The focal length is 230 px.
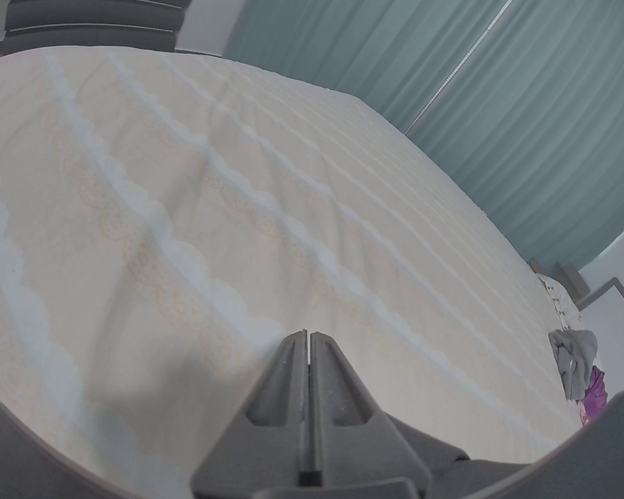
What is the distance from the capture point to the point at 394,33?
0.950m

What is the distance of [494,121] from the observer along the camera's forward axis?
97.5cm

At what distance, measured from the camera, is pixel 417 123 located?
1189mm

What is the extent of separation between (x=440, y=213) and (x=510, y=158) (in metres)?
1.195

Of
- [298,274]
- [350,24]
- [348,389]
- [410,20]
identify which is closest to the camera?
[348,389]

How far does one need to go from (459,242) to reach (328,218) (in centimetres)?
32.6

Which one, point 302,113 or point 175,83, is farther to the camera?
point 302,113

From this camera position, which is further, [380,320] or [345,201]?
[345,201]

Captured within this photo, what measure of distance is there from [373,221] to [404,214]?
0.092 meters

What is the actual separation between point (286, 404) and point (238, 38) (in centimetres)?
222.2

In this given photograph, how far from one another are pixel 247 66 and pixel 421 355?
57.2cm

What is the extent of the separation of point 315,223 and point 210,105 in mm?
180

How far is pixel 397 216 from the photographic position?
29.0 centimetres

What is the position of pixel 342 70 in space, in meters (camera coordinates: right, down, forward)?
(0.201, -1.152, 1.200)

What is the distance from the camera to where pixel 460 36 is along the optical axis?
80.3 cm

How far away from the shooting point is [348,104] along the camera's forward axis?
28.51 inches

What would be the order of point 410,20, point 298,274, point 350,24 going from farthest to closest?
point 350,24 → point 410,20 → point 298,274

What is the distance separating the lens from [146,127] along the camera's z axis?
0.143 m

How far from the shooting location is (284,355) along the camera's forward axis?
8.1 cm

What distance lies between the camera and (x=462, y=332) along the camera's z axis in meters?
0.215

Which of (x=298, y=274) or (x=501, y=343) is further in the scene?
(x=501, y=343)

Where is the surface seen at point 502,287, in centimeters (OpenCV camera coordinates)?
(40.0, 9.2, 39.8)

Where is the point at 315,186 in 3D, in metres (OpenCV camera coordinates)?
(0.003, -0.062, 0.222)
